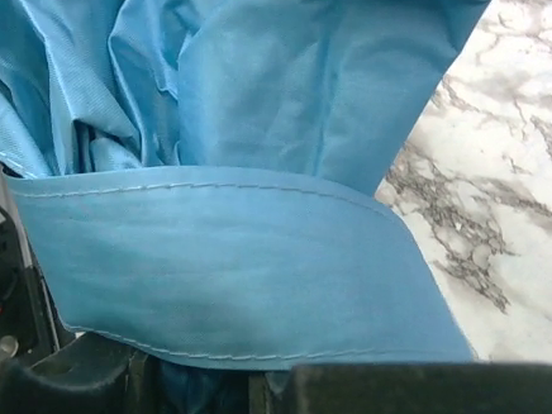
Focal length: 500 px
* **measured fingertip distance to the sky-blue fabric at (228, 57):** 0.068 meters
